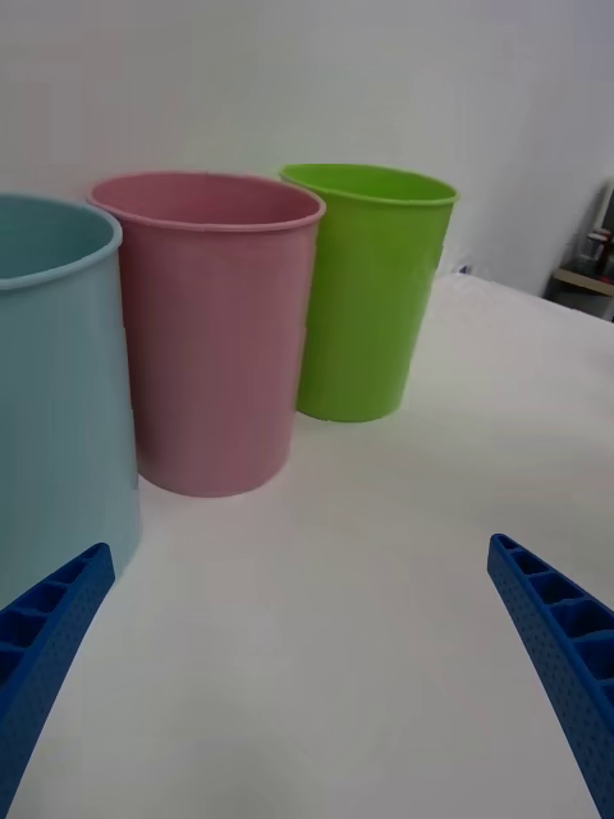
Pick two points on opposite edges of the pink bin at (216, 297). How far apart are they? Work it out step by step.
True size ~ 26.6 cm
Edges: (207, 174), (207, 495)
Size in pixels = 495 - 174 = 321 px
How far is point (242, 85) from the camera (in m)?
0.44
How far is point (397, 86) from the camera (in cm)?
59.0
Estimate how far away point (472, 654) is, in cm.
32.0
